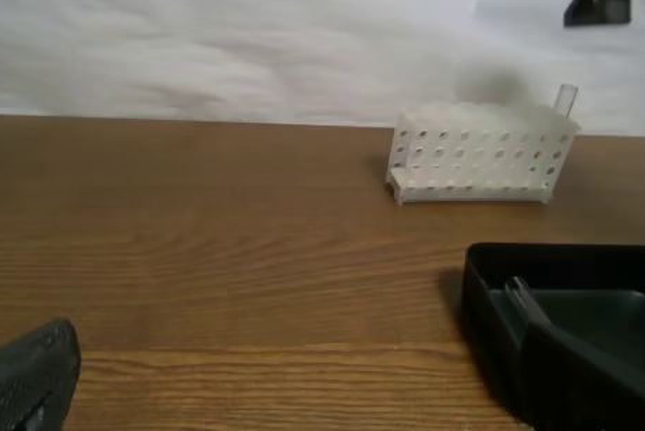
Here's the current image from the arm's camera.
TCP lateral offset to the tray at (613, 327): Right 0.24 meters.
the tray at (613, 327) forward offset from the jaw tips along the tool axis: 0.19 meters.
